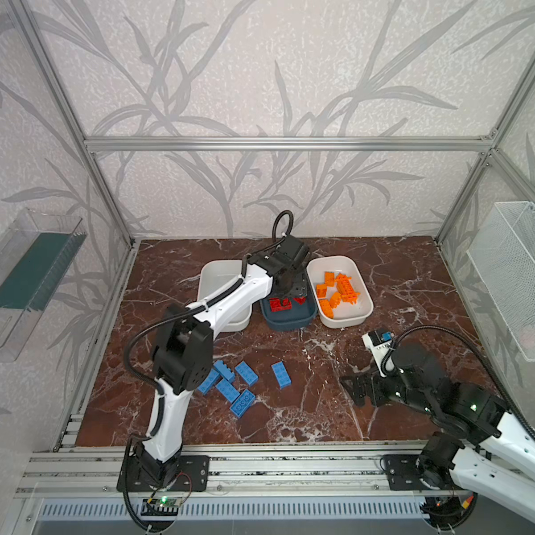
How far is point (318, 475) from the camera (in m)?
0.76
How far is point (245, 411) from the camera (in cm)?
83.3
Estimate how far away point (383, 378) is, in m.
0.66
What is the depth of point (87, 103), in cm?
88.4
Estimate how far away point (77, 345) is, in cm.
96.3
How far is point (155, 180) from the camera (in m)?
1.07
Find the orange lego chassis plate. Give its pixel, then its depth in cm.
(345, 288), 103.5 cm
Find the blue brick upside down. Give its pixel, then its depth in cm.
(240, 405), 83.5 cm
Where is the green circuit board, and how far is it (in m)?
(163, 505), 0.720 m
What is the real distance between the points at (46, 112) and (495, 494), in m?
1.27
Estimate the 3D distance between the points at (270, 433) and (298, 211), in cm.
72.5
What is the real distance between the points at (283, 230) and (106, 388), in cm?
76.9
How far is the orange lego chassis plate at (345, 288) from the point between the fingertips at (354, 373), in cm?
33.7
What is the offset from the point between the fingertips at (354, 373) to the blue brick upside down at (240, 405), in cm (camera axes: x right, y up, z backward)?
-26.7, -10.8, -8.3
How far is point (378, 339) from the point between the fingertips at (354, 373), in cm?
13.9
